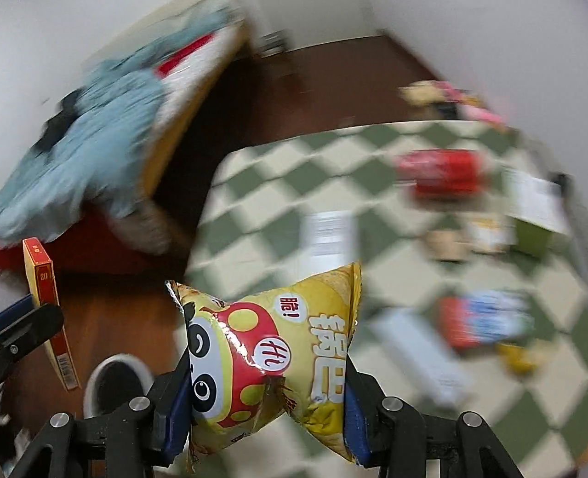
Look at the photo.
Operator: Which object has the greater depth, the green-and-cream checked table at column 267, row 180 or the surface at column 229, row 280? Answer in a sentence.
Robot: Between the green-and-cream checked table at column 267, row 180 and the surface at column 229, row 280, the more distant from the lens is the green-and-cream checked table at column 267, row 180.
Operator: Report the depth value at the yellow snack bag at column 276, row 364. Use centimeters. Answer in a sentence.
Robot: The z-distance from the camera to the yellow snack bag at column 276, row 364 is 8.1 cm.
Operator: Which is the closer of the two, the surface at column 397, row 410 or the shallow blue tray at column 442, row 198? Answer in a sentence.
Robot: I can't find the shallow blue tray in this picture.
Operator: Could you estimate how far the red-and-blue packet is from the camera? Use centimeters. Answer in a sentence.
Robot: Measured from the camera, the red-and-blue packet is 22.2 cm away.
